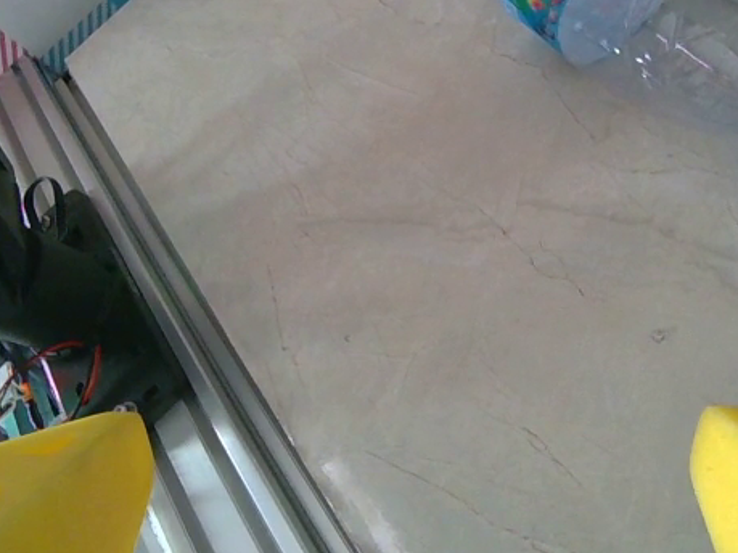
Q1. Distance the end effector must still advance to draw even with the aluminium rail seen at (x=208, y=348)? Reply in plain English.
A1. Close to 22.0 centimeters.

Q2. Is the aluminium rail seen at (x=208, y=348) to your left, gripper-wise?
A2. yes

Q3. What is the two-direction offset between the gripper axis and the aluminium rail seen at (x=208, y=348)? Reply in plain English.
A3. Go 11.8 centimeters left and 16.1 centimeters down.

